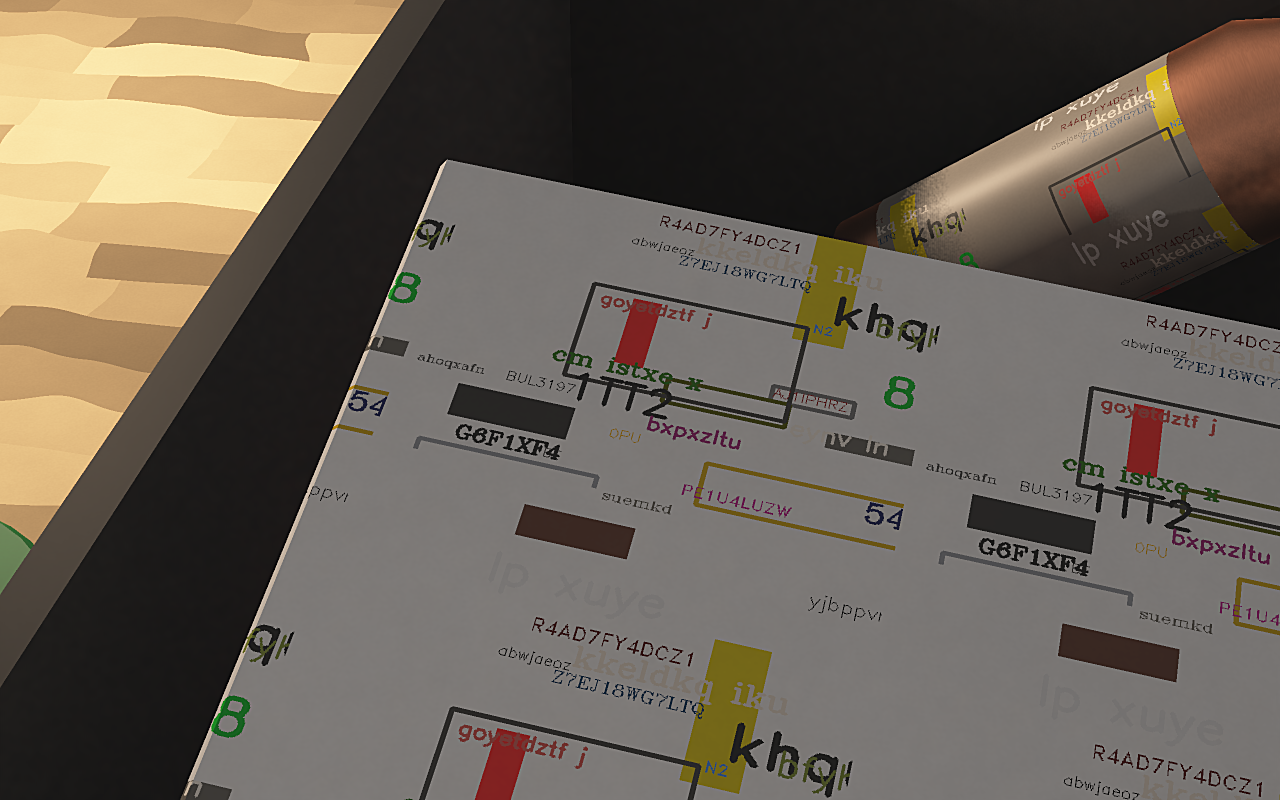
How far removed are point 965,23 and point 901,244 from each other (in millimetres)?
76

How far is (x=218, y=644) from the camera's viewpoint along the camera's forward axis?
0.433 meters

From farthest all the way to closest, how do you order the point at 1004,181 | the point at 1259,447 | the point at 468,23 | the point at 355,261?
1. the point at 1004,181
2. the point at 468,23
3. the point at 355,261
4. the point at 1259,447

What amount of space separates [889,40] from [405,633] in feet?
1.369

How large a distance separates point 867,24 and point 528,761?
0.427m

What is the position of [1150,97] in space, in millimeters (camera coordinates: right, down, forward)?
(137, -81, 580)

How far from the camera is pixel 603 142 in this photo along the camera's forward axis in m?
0.692

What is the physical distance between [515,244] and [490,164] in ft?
0.952

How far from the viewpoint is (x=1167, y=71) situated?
582 millimetres

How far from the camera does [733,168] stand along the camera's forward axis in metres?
0.688

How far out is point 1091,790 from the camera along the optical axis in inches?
10.26

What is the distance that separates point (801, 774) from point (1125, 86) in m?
0.372

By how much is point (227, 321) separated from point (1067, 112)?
0.276 m

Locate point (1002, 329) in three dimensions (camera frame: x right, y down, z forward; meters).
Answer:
(0.051, -0.010, 0.304)

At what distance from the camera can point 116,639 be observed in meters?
0.382

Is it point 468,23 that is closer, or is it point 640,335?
point 640,335

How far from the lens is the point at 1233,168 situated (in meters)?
0.568

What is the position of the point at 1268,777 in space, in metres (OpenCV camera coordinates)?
(0.076, 0.046, 0.263)

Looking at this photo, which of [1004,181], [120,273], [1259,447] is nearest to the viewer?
[1259,447]

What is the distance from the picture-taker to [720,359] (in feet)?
0.980

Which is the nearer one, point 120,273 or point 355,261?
point 355,261

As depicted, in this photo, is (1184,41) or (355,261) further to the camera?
(1184,41)

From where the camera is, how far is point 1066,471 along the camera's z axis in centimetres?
29.0
